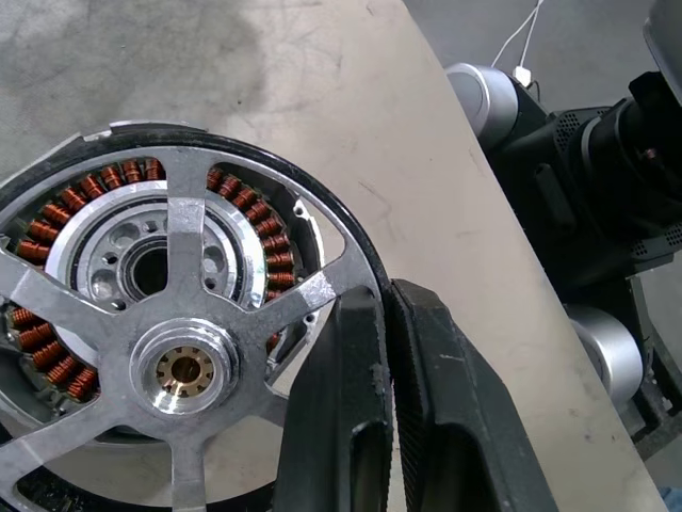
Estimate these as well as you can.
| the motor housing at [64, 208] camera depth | 3.9 in |
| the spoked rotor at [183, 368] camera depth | 3.4 in |
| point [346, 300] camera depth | 3.0 in |
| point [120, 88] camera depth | 6.3 in |
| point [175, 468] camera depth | 3.4 in |
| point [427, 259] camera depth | 6.7 in |
